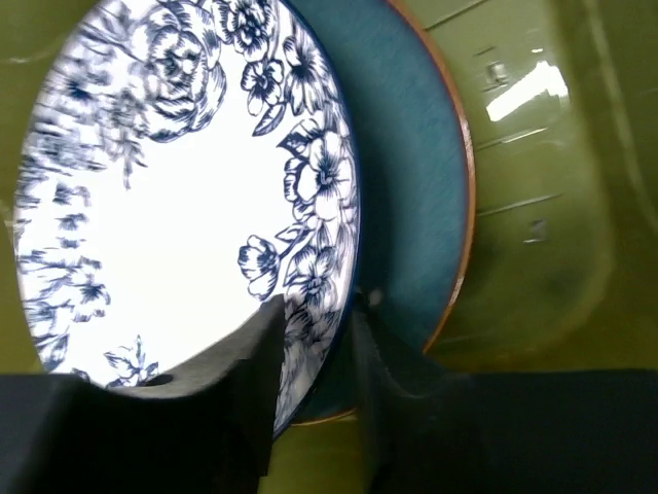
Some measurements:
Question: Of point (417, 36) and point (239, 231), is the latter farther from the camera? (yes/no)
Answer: Yes

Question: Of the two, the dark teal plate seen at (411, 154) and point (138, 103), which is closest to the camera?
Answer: The dark teal plate seen at (411, 154)

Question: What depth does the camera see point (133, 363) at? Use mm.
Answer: 198mm

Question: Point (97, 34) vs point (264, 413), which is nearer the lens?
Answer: Point (264, 413)

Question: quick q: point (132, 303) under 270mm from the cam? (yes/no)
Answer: Yes

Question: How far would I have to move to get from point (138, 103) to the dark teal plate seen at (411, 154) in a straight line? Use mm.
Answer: 136mm

